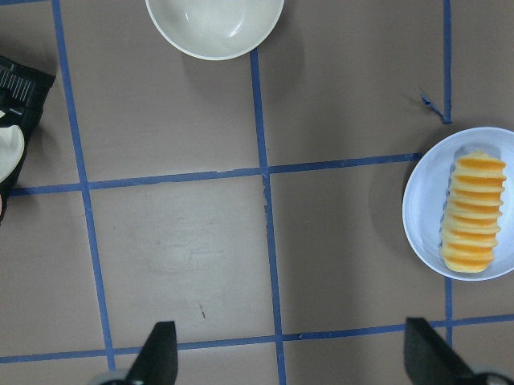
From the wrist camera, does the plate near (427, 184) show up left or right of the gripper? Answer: That's right.
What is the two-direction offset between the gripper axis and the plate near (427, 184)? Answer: Move the gripper 20.6 cm to the right and 3.2 cm up.
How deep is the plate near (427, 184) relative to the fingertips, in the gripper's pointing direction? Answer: 33.5 cm or so.
